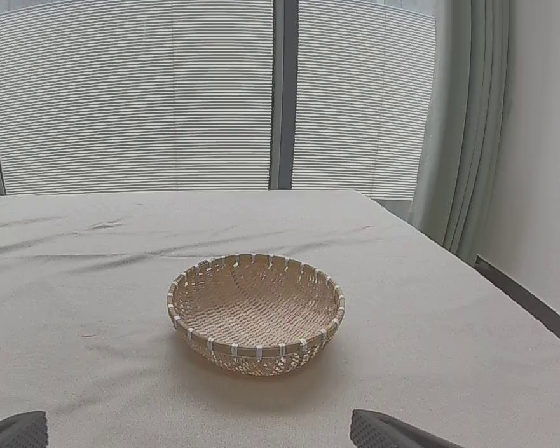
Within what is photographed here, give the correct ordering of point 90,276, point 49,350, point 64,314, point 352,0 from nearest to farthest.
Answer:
point 49,350, point 64,314, point 90,276, point 352,0

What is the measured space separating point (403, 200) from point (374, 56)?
0.694m

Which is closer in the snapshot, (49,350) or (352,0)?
(49,350)

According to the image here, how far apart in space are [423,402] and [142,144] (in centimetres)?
142.3

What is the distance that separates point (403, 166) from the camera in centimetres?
161.8

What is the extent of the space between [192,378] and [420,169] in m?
1.493

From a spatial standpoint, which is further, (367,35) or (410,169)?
(410,169)

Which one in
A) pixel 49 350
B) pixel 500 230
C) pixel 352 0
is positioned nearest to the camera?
pixel 49 350

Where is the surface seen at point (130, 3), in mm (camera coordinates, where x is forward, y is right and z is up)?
(1210, -602, 996)

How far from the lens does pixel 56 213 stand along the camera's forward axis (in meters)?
0.991

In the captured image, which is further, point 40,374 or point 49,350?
point 49,350

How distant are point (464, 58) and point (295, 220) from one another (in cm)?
112.3

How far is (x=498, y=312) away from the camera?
25.48 inches

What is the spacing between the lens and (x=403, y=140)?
1574mm

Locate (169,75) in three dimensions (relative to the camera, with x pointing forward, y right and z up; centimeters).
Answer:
(135.1, -46.4, 67.0)

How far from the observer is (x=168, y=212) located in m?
1.082

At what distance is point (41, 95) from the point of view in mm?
1210

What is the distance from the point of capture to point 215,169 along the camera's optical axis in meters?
1.518

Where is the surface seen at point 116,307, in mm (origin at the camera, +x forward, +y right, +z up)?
(539, -296, -152)

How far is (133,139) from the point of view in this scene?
1383 millimetres

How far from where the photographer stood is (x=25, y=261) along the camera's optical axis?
0.649 m

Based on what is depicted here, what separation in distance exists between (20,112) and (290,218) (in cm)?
133.3

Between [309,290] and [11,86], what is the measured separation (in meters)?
1.596
